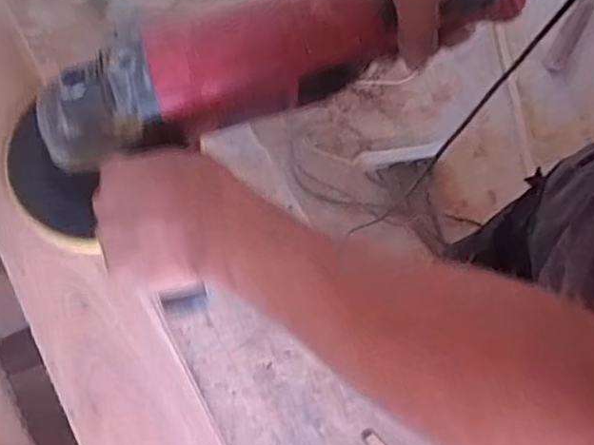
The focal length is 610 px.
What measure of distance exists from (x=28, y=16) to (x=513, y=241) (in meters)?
1.405

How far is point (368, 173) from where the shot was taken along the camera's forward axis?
4.916ft

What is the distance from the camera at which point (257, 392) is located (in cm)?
62.8

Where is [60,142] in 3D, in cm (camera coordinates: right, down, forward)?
(-17.7, -6.0, 43.6)

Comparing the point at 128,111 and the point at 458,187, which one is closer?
the point at 128,111

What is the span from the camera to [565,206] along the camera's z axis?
24.00 inches

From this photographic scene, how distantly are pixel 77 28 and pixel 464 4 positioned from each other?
135.5cm

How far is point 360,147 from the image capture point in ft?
5.175

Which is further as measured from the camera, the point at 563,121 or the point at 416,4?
the point at 563,121

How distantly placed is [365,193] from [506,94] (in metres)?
0.419

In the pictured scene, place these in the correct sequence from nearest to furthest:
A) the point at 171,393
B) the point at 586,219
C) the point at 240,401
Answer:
the point at 171,393 < the point at 586,219 < the point at 240,401

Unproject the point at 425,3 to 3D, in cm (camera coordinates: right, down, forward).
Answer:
(9.0, -15.8, 45.8)

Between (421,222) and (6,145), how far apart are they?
1121mm

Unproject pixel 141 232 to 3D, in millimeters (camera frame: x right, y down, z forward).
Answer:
(-98, 6, 370)

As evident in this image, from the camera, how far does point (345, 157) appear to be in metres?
1.568

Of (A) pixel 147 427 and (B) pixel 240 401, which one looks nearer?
(A) pixel 147 427

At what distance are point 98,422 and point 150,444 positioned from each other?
0.045 metres

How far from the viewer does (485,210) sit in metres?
1.537

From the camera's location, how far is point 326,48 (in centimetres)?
44.0

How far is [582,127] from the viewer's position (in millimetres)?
1706

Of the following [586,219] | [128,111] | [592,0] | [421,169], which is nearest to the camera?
[128,111]

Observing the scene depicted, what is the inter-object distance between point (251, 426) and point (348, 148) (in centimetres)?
105.8

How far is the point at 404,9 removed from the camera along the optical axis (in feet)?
1.502
